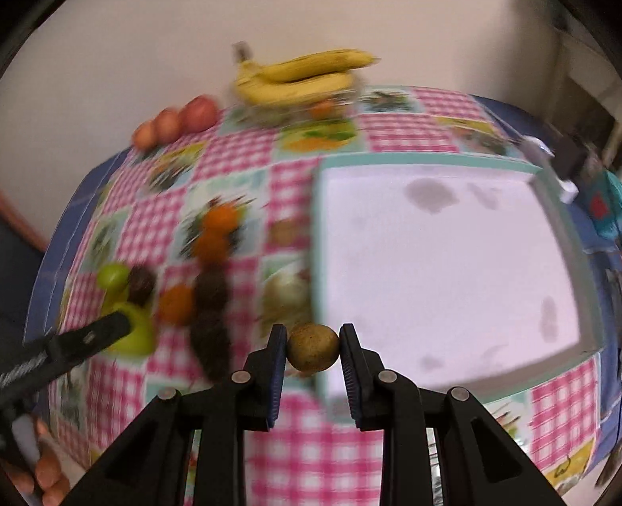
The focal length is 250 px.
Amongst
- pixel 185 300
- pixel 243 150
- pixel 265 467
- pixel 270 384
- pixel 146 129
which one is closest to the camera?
pixel 270 384

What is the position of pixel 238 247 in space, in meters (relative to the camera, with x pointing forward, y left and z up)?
(0.243, 0.074, 0.007)

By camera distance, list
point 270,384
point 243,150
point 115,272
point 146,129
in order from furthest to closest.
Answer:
point 146,129 → point 243,150 → point 115,272 → point 270,384

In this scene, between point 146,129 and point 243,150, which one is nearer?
point 243,150

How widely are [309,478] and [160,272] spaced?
25.9cm

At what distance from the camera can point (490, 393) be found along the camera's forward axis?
13.2 centimetres

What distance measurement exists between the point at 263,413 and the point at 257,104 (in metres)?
0.357

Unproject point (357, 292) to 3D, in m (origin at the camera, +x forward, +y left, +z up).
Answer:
(0.195, -0.038, -0.032)

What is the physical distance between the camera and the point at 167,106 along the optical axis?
1.376 ft

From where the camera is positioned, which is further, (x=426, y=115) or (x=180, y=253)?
(x=426, y=115)

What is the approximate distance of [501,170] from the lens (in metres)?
0.217

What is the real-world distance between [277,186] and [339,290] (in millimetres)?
145

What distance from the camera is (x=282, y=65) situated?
0.289m

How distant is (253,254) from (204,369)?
0.118 metres

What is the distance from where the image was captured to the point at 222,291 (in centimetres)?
19.8

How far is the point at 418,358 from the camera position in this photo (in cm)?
16.2

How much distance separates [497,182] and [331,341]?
0.923 feet

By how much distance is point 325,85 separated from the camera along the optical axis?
287 millimetres

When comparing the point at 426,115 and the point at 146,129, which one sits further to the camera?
the point at 146,129

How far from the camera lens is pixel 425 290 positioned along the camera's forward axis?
18.6cm

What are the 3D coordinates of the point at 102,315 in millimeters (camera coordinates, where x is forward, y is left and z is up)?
(232, 281, -78)

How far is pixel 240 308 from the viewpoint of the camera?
0.209m

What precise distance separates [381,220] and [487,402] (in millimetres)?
192
